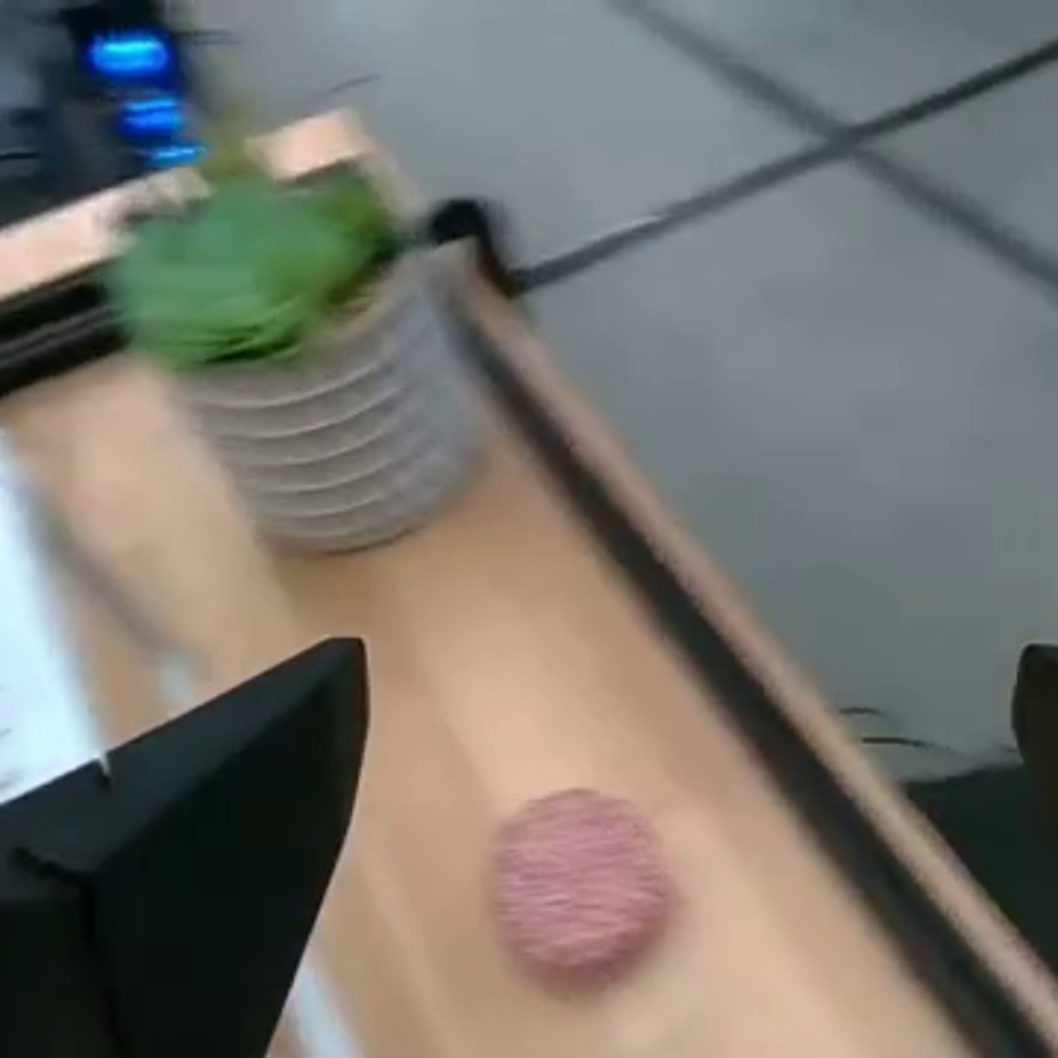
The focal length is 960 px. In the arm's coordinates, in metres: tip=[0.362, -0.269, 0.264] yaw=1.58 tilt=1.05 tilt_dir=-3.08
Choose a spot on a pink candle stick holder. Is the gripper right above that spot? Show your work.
Pink candle stick holder: at (577, 877)
Where the gripper would land: below the picture
Offset right in the picture: about -0.044 m
Offset up in the picture: about 0.063 m
Picture right, in the arm's axes = (cos(yaw), sin(yaw)) = (cos(1.58), sin(1.58)) = (-0.009, 1.000)
Picture up, in the arm's axes = (-sin(yaw), cos(yaw)) = (-1.000, -0.009)
Move = offset right * picture right + offset up * picture up = -0.044 * (-0.009, 1.000) + 0.063 * (-1.000, -0.009) = (-0.063, -0.045) m
New position = tip + move = (0.362, -0.269) + (-0.063, -0.045) = (0.299, -0.314) m
Length of the move = sqrt((-0.063)^2 + (-0.045)^2) = 0.077 m
Lined up (within 0.02 m)? 0.077 >= 0.02, so no
